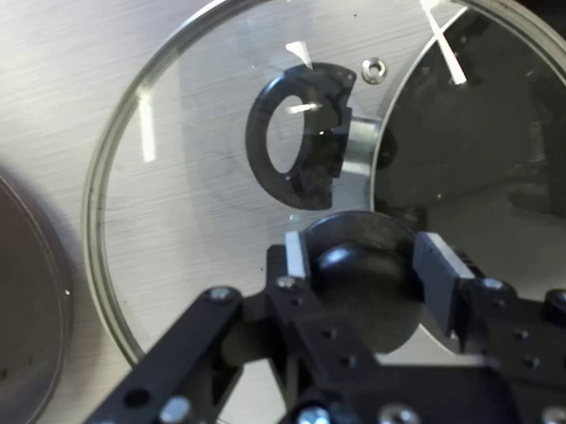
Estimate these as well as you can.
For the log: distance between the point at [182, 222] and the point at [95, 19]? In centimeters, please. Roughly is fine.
18 centimeters
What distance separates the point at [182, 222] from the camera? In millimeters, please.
376 millimeters
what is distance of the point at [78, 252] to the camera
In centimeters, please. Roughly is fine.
40 centimeters
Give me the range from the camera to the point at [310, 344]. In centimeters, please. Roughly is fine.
9 centimeters
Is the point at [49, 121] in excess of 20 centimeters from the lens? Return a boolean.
true
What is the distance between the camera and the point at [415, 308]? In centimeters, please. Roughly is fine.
16 centimeters
